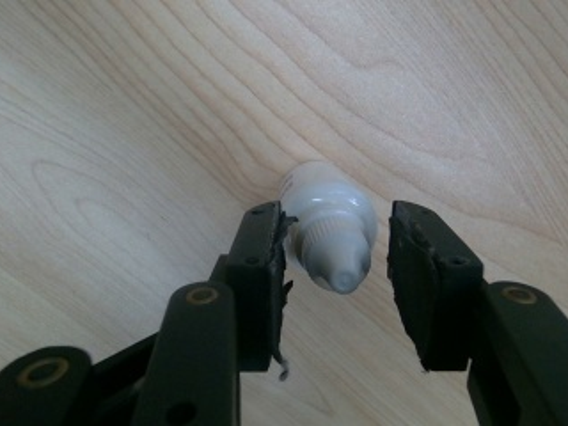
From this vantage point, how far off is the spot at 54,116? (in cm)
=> 15.3 cm
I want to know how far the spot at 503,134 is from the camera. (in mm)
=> 153 mm
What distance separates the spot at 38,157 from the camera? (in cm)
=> 15.7 cm
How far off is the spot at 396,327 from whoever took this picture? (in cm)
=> 17.5 cm
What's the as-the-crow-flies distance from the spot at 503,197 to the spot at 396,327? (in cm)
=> 7.4 cm
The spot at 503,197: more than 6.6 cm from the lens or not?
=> Yep
